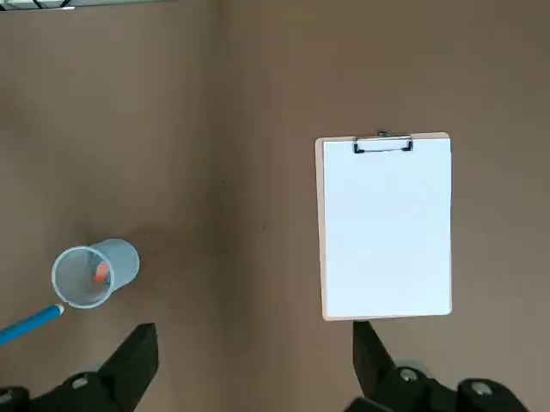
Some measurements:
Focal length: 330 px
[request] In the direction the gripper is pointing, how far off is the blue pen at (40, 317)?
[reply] About 239 mm along the axis.
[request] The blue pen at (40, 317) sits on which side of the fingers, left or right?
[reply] Left, as far as I can tell.
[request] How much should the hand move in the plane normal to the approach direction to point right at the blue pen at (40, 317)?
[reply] You'd move 282 mm to the left and 109 mm down.
